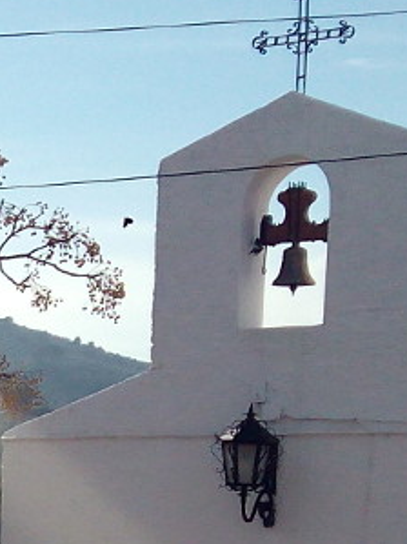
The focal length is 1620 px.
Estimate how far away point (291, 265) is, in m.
10.016
